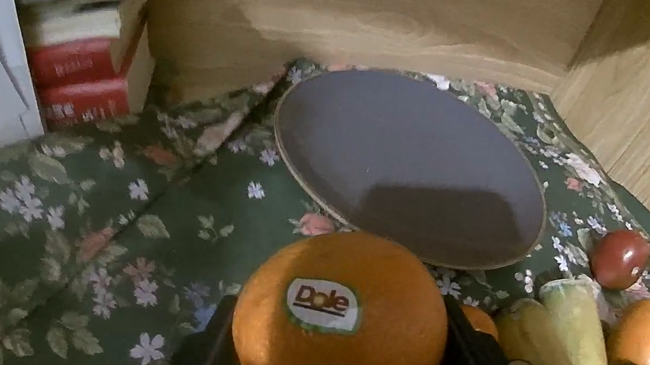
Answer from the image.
In this shot, the vertical image direction of the empty dark plate located at x=407, y=171 with respect to the Dole sticker is up.
Against the Dole sticker, in depth from the camera, the empty dark plate located at x=407, y=171 is farther.
